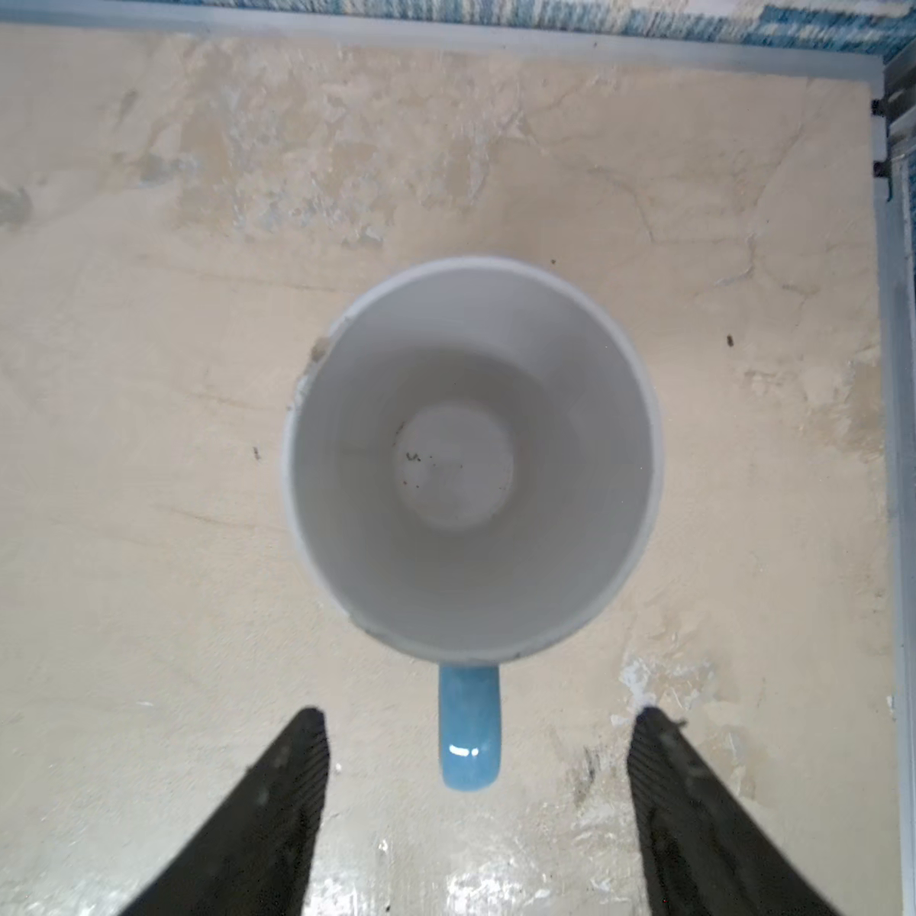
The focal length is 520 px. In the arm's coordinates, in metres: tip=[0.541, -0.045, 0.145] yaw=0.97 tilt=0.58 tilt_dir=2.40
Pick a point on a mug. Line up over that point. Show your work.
Mug: at (469, 459)
Where the gripper would land: (463, 689)
Gap right in the picture ≈ 0.008 m
Gap up in the picture ≈ 0.059 m
Picture right, in the arm's axes = (cos(yaw), sin(yaw)) = (cos(0.97), sin(0.97)) = (0.565, 0.825)
Picture up, in the arm's axes = (-sin(yaw), cos(yaw)) = (-0.825, 0.565)
Move = gap right × picture right + gap up × picture up = 0.008 × (0.565, 0.825) + 0.059 × (-0.825, 0.565) = (-0.044, 0.040) m
Target = tip + move = (0.541, -0.045) + (-0.044, 0.040) = (0.497, -0.005) m
Distance to move = √((-0.044)² + 0.040²) = 0.059 m
Already lined up (within 0.02 m)? 0.059 ≥ 0.02, so no
